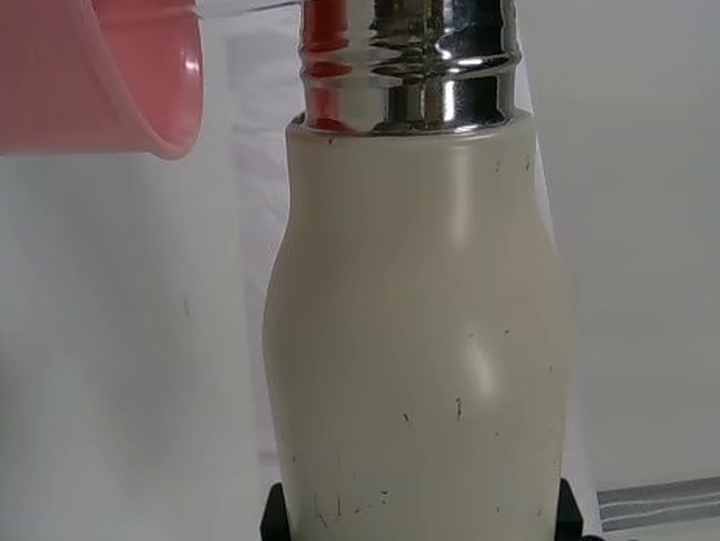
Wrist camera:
what is distance of the surface at (621, 515) to the camera
About 76.0 cm.

distance from camera to the surface at (287, 14)?
About 66.7 cm.

Guess how far the surface at (709, 100) is from the lens.
About 78.2 cm.

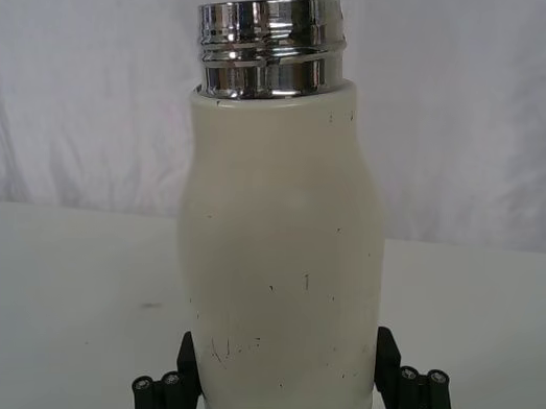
what is distance of the surface at (327, 408) to the camera
About 13.9 cm.

distance from camera to the surface at (528, 64)?
About 39.5 cm.

Guess how far the surface at (375, 88) is from the lens.
About 44.3 cm.

